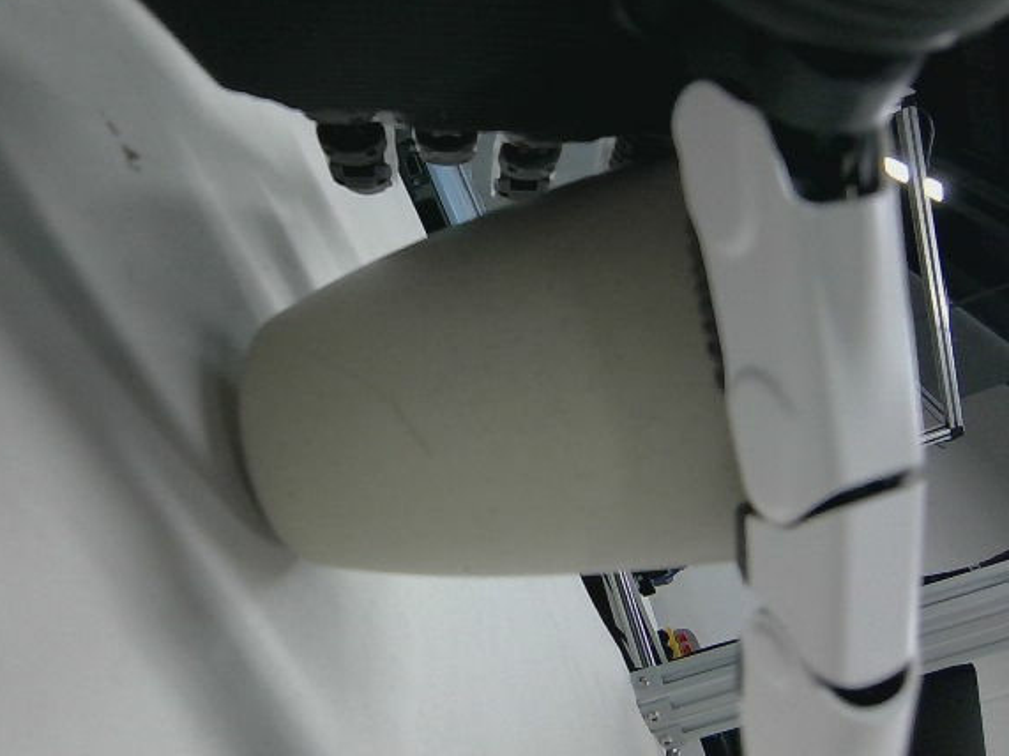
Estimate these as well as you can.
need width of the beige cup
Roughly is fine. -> 2in
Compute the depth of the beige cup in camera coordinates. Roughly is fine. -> 4in
